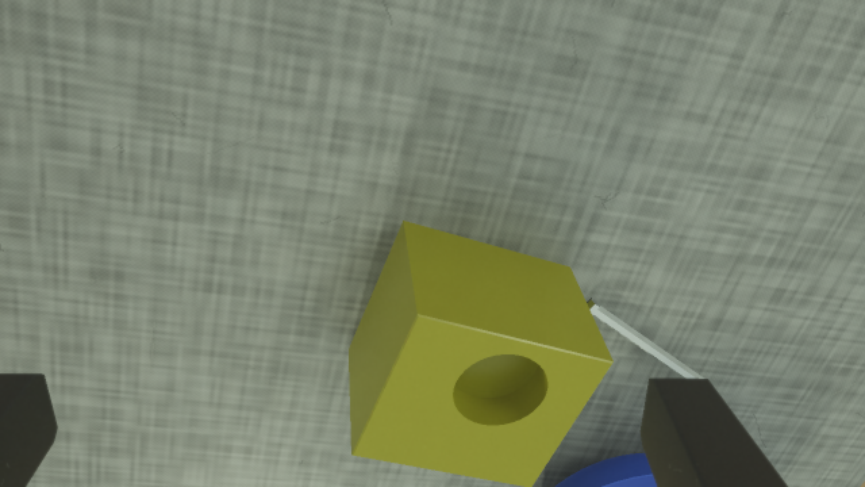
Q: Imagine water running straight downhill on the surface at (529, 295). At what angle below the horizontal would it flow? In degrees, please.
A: 90
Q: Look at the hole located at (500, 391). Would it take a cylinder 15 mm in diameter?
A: yes
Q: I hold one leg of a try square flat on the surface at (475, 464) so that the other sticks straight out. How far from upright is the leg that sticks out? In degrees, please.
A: 0
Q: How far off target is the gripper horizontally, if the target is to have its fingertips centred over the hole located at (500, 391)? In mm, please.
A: 103
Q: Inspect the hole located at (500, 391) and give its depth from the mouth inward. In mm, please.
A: 13
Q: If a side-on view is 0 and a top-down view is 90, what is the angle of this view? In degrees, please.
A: 56
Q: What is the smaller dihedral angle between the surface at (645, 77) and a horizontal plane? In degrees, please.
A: 0
